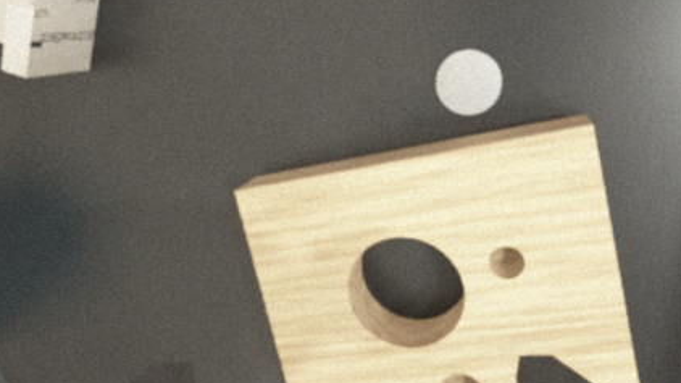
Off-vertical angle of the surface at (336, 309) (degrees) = 90
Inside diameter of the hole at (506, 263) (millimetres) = 11
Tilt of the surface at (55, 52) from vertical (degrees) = 0
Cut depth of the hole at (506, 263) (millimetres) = 12
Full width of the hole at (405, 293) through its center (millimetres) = 38
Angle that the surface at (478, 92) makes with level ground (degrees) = 0
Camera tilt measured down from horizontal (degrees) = 68
